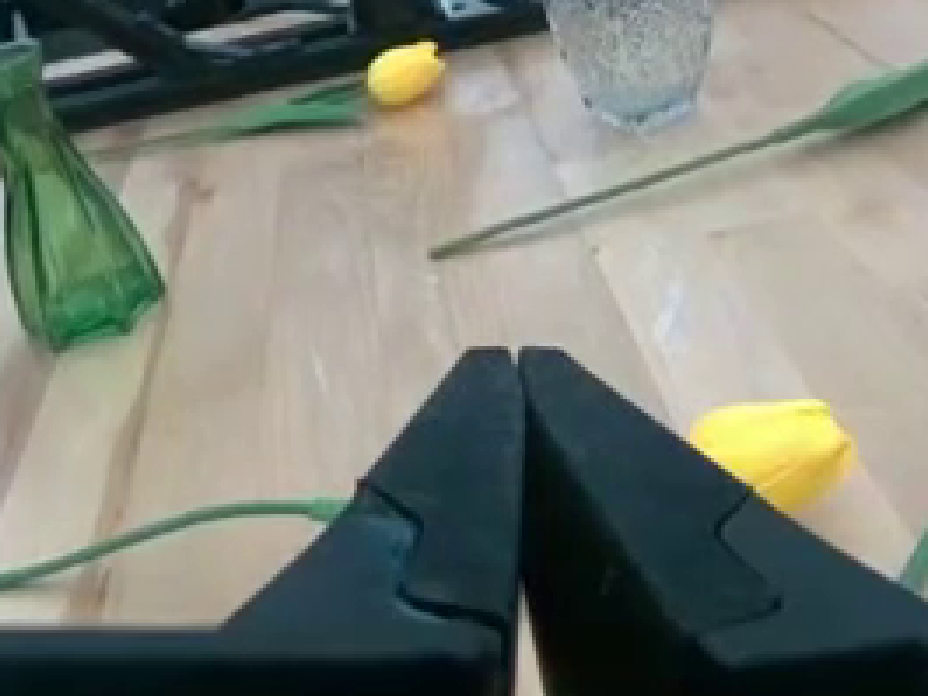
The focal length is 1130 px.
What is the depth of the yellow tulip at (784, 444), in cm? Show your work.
Actual size ≈ 3.2 cm
Edges: (734, 407), (835, 482)
Size in pixels = √((835 − 734)² + (482 − 407)²) = 126 px
Distance from the camera = focal length × actual size / size in pixels = 1130 × 3.2 / 126 = 28.7 cm
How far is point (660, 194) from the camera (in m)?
0.518
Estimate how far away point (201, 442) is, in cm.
41.4
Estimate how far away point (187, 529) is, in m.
0.372
